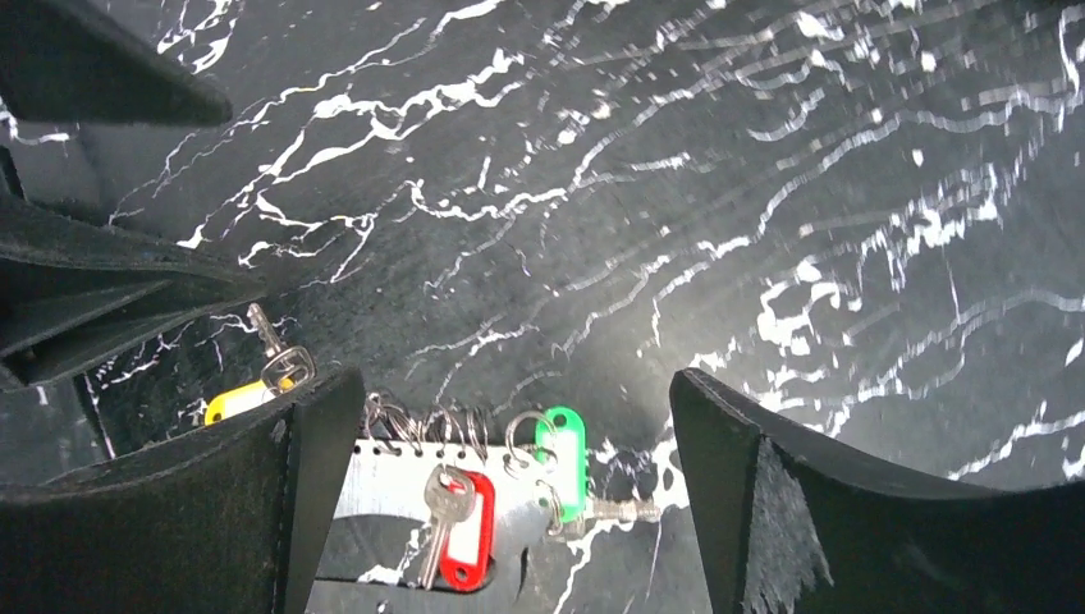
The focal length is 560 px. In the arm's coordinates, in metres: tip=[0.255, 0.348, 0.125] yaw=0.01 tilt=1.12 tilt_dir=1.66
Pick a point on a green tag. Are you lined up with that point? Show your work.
Green tag: at (567, 441)
Spot straight below the gripper: (560, 406)
Error right in the image: about 0.003 m
Error up in the image: about -0.016 m
Image right, in the arm's axes = (cos(yaw), sin(yaw)) = (cos(0.01), sin(0.01)) = (1.000, 0.010)
Image up, in the arm's axes = (-sin(yaw), cos(yaw)) = (-0.010, 1.000)
Move = error right * image right + error up * image up = 0.003 * (1.000, 0.010) + (-0.016) * (-0.010, 1.000) = (0.003, -0.016) m
Goal = tip + move = (0.255, 0.348) + (0.003, -0.016) = (0.258, 0.332) m
Length of the move = sqrt(0.003^2 + (-0.016)^2) = 0.016 m
Lined up (within 0.02 m)? 0.016 < 0.02, so yes
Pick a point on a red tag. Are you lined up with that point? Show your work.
Red tag: at (465, 557)
Spot straight below the gripper: (560, 406)
Error right in the image: about -0.041 m
Error up in the image: about -0.063 m
Image right, in the arm's axes = (cos(yaw), sin(yaw)) = (cos(0.01), sin(0.01)) = (1.000, 0.010)
Image up, in the arm's axes = (-sin(yaw), cos(yaw)) = (-0.010, 1.000)
Move = error right * image right + error up * image up = -0.041 * (1.000, 0.010) + (-0.063) * (-0.010, 1.000) = (-0.040, -0.063) m
Goal = tip + move = (0.255, 0.348) + (-0.040, -0.063) = (0.215, 0.285) m
Length of the move = sqrt((-0.040)^2 + (-0.063)^2) = 0.075 m
Lined up (within 0.02 m)? 0.075 >= 0.02, so no
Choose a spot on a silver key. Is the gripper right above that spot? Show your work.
Silver key: at (449, 486)
Spot straight below the gripper: (560, 406)
Error right in the image: about -0.047 m
Error up in the image: about -0.035 m
Image right, in the arm's axes = (cos(yaw), sin(yaw)) = (cos(0.01), sin(0.01)) = (1.000, 0.010)
Image up, in the arm's axes = (-sin(yaw), cos(yaw)) = (-0.010, 1.000)
Move = error right * image right + error up * image up = -0.047 * (1.000, 0.010) + (-0.035) * (-0.010, 1.000) = (-0.047, -0.035) m
Goal = tip + move = (0.255, 0.348) + (-0.047, -0.035) = (0.208, 0.313) m
Length of the move = sqrt((-0.047)^2 + (-0.035)^2) = 0.059 m
Lined up (within 0.02 m)? 0.059 >= 0.02, so no
